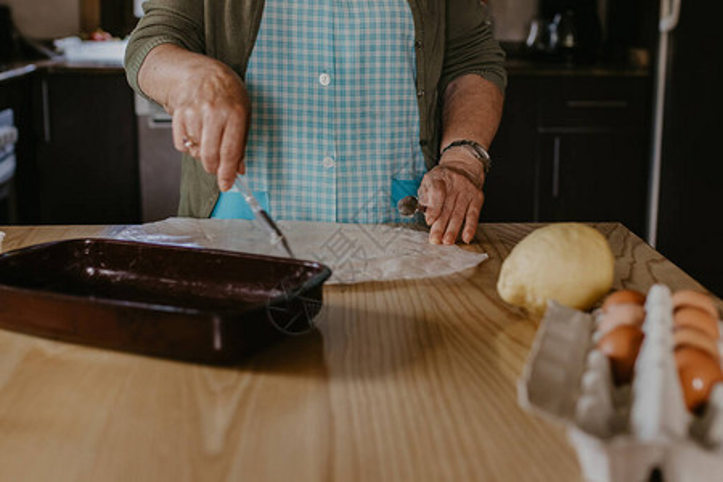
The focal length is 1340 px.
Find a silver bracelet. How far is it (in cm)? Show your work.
Location: (473, 151)
Edges: (450, 143), (490, 161)
Size in the image = √((490 − 450)² + (161 − 143)²) = 44 px
Physical size ≈ 6.3 cm
Distance from the camera = focal length × physical size / size in the image = 1340 × 6.3 / 44 = 191.9 cm
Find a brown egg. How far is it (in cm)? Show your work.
Location: (622, 351)
Edges: (619, 384), (624, 325)
Size in the image = √((624 − 619)² + (384 − 325)²) = 59 px
Physical size ≈ 5.4 cm
Distance from the camera = focal length × physical size / size in the image = 1340 × 5.4 / 59 = 122.6 cm
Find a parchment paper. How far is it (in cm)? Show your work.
Location: (322, 246)
Edges: (106, 233), (482, 259)
Size in the image = √((482 − 106)² + (259 − 233)²) = 377 px
Physical size ≈ 46.9 cm
Distance from the camera = focal length × physical size / size in the image = 1340 × 46.9 / 377 = 166.7 cm
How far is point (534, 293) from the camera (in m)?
1.396
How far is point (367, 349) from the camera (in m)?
1.328
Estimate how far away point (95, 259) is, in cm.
147.7
